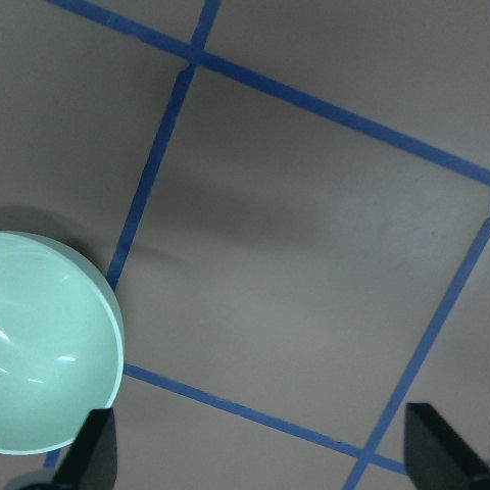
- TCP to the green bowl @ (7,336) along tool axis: 19 centimeters
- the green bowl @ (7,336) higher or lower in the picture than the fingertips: higher
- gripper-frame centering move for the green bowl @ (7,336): left 17 centimeters, down 3 centimeters
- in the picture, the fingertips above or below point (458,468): above
